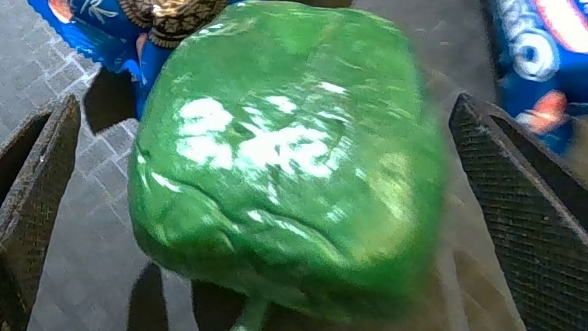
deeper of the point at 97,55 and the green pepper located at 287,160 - the point at 97,55
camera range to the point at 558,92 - 0.16 m
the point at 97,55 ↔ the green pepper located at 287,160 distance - 0.09 m
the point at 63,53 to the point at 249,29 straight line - 0.10 m
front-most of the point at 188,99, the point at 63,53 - the point at 188,99
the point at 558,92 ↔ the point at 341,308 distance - 0.10 m
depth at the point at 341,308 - 0.11 m
